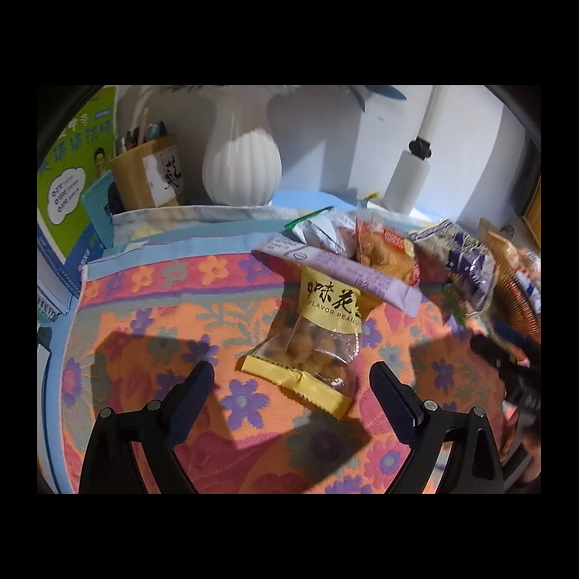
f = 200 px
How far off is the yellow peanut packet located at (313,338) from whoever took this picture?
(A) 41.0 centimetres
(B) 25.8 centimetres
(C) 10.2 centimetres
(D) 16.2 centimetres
(C)

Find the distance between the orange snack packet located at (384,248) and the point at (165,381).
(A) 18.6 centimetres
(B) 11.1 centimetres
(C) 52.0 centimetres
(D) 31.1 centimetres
(A)

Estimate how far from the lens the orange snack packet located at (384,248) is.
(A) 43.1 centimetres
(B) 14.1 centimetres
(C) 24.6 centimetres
(B)

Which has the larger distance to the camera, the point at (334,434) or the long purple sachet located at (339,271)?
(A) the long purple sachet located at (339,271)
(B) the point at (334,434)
(A)

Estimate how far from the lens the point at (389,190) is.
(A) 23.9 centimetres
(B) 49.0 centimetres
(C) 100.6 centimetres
(A)

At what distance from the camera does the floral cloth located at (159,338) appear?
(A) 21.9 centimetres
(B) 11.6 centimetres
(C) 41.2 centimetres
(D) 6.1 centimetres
(B)

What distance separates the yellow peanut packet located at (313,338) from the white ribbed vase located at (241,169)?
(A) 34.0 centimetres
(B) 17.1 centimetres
(B)

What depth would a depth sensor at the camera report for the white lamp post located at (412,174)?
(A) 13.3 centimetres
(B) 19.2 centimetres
(B)

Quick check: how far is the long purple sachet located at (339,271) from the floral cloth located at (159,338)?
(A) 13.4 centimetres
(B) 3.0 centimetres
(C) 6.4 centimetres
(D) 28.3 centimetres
(A)

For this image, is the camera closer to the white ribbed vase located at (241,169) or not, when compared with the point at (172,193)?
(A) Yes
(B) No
(A)

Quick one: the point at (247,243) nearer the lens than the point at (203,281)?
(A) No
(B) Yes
(A)

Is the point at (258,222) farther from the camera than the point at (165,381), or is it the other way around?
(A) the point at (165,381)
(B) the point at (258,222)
(B)

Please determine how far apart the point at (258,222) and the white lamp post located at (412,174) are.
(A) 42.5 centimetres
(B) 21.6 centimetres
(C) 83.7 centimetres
(B)

